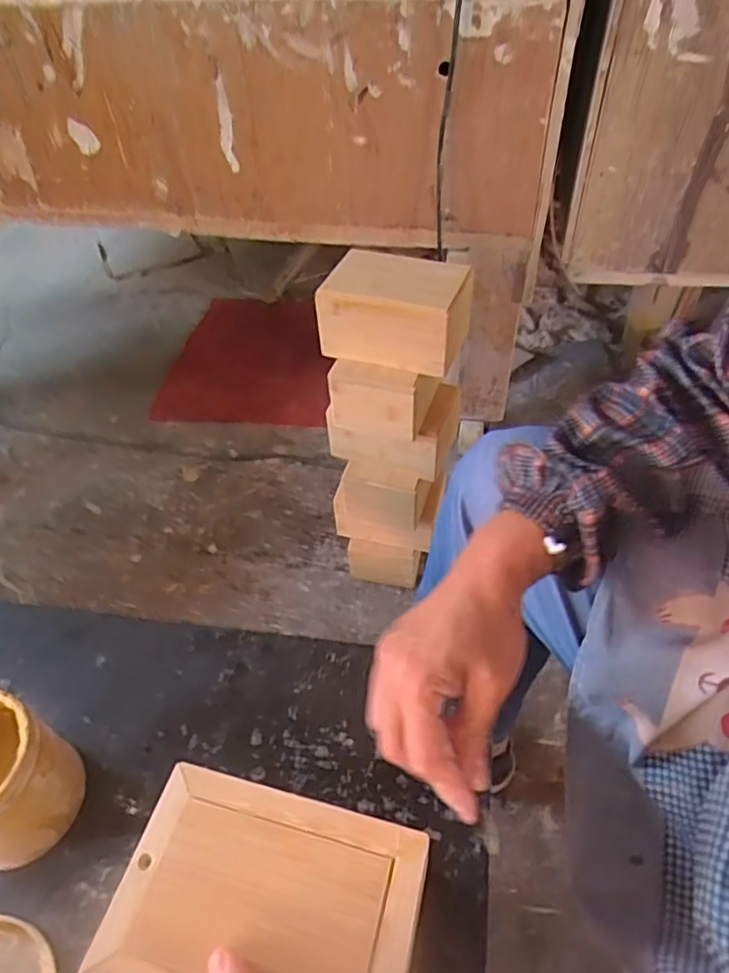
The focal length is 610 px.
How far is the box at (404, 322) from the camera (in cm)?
66.9
